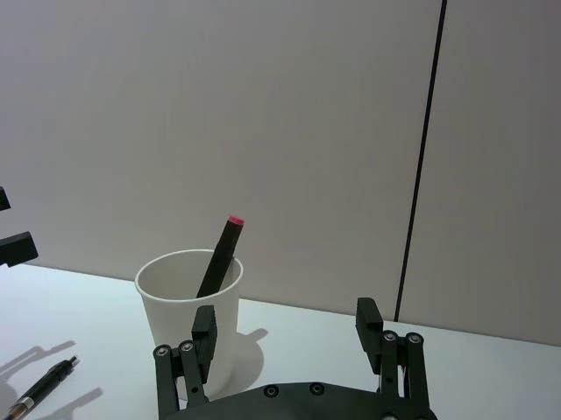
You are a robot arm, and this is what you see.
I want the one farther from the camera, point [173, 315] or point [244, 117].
Point [244, 117].
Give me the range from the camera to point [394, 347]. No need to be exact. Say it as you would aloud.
Thirteen centimetres.
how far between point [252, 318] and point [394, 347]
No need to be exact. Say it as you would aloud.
Twenty-nine centimetres.
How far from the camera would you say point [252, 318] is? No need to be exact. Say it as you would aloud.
Forty-one centimetres.
